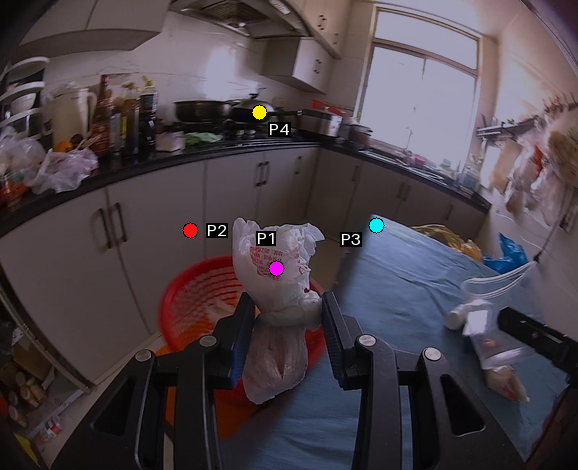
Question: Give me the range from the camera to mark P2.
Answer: 82.1 cm

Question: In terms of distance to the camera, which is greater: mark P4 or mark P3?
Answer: mark P4

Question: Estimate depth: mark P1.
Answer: 10.1 cm

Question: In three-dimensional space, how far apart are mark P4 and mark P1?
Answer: 129.0 cm

